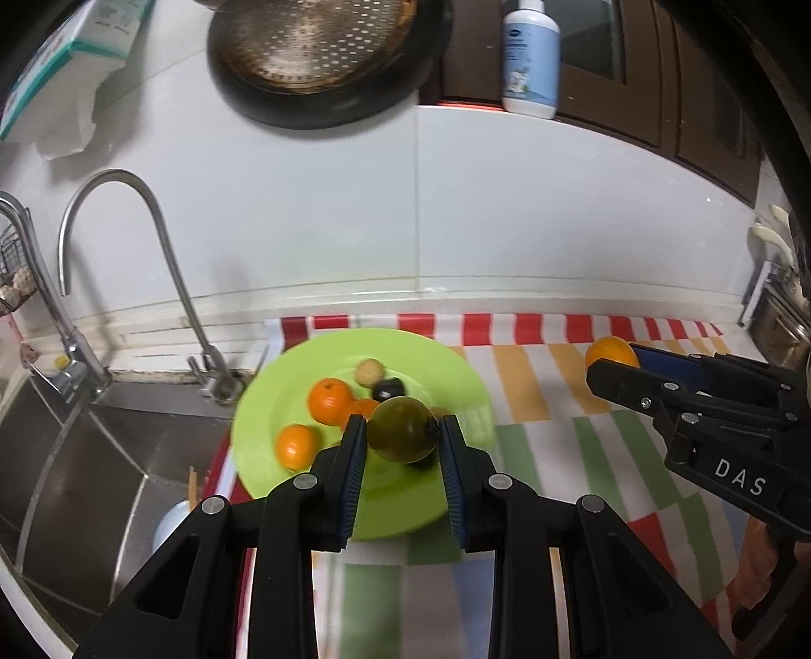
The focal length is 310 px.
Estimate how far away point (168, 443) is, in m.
0.255
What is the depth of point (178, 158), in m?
0.224
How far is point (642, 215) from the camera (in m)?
0.280
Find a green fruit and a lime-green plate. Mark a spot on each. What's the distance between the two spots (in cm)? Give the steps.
Green fruit: at (402, 429), depth ≈ 10.9 cm
Lime-green plate: at (456, 375), depth ≈ 28.1 cm
Difference in the image plane ≈ 5.0 cm
Depth difference = 28.1 - 10.9 = 17.2 cm
Distance = √(difference in the image plane² + depth difference²) = √(5.0² + 17.2²) = 17.9 cm
